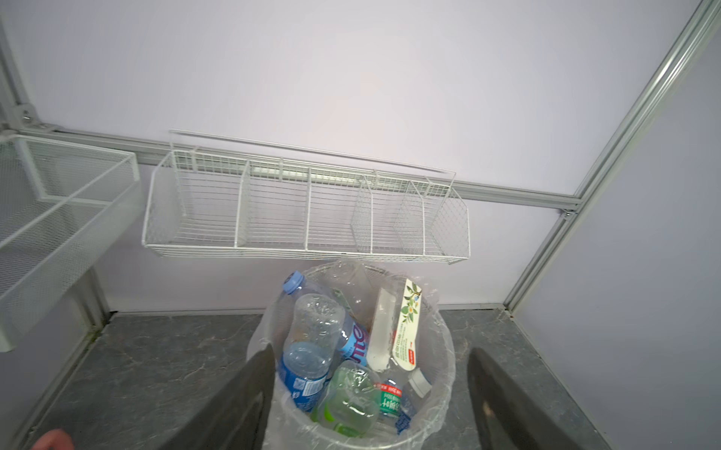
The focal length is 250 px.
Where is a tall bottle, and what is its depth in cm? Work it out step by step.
Location: (319, 314)
Edges: (284, 345), (332, 357)
Size in pixels = √((332 - 284)² + (357 - 345)²) = 49 px
Physical size ≈ 6.3 cm
Depth = focal length × physical size / size in pixels = 250 × 6.3 / 49 = 32.1 cm
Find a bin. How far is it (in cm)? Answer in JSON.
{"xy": [291, 432], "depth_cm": 25.5}
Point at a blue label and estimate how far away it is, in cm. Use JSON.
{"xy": [354, 349], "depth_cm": 37.3}
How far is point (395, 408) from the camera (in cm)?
31.9
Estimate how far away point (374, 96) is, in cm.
48.0
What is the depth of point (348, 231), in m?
0.629
